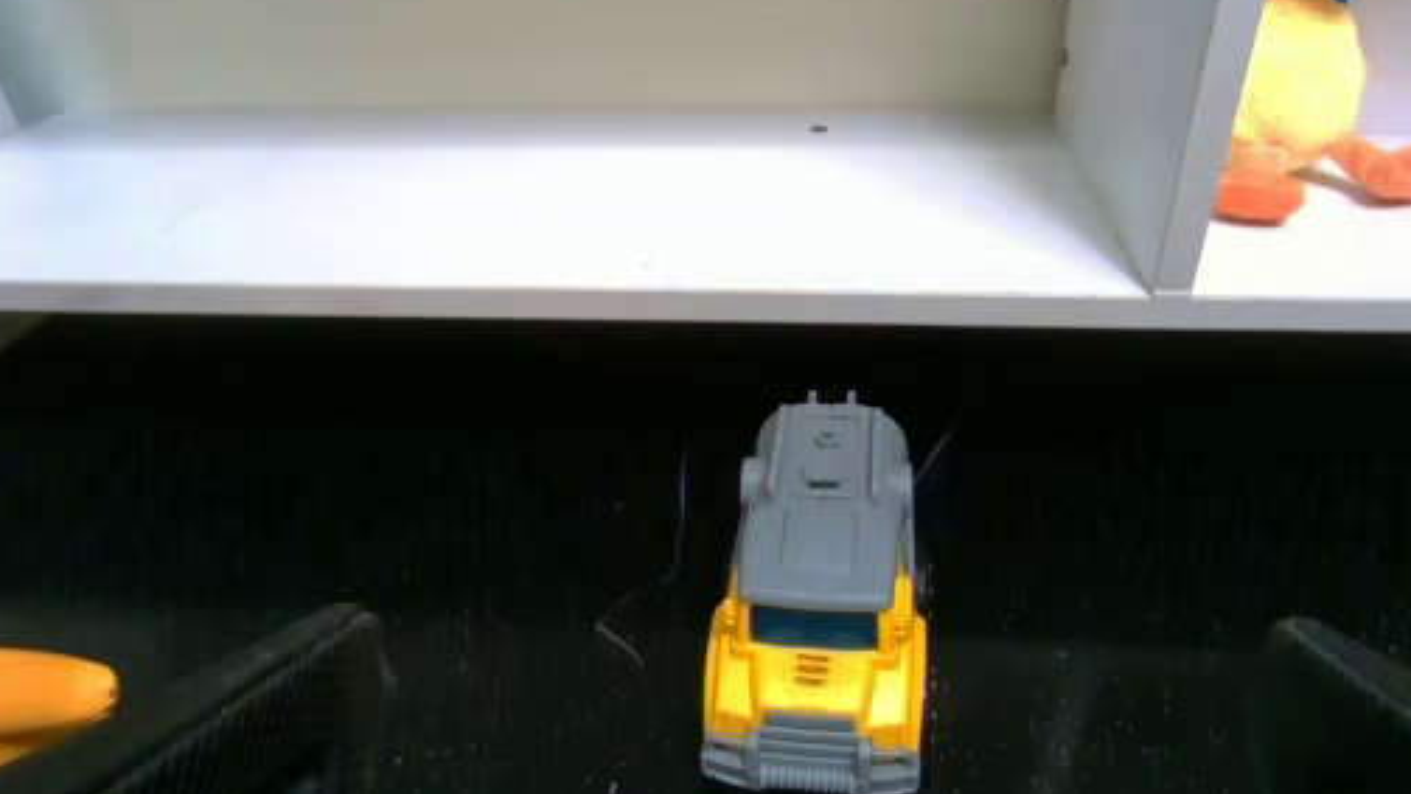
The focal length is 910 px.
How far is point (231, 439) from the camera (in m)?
0.400
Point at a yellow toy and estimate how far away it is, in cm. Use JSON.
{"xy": [817, 635], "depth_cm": 23.5}
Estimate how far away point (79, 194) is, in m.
0.395
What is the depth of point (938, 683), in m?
0.284
